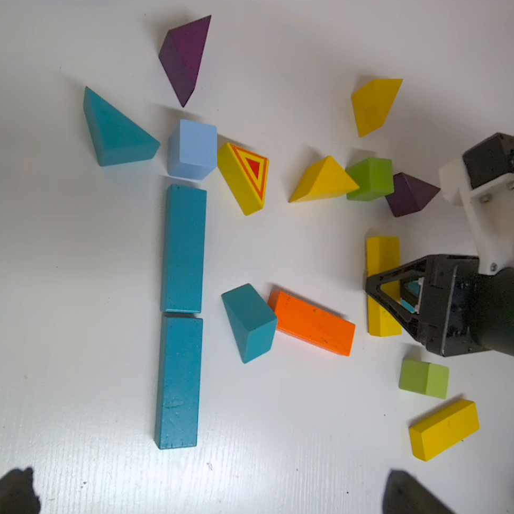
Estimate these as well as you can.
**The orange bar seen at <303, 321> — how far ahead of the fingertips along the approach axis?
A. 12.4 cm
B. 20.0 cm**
B. 20.0 cm

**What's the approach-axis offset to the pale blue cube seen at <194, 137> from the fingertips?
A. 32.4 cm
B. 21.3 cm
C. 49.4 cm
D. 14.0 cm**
B. 21.3 cm

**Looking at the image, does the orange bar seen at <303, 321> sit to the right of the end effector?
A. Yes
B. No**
A. Yes

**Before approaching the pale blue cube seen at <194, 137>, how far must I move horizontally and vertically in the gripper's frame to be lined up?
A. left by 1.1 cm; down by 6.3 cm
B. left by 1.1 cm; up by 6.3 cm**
B. left by 1.1 cm; up by 6.3 cm

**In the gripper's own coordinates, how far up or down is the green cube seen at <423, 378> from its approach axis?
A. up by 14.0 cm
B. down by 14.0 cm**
B. down by 14.0 cm

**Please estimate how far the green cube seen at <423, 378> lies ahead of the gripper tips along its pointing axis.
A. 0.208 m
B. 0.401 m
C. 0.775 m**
A. 0.208 m

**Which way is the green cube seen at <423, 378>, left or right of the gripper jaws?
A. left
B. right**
B. right

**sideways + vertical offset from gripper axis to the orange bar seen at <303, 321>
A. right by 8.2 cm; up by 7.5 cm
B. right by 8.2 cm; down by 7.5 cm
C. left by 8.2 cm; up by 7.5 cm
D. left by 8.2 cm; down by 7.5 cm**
B. right by 8.2 cm; down by 7.5 cm

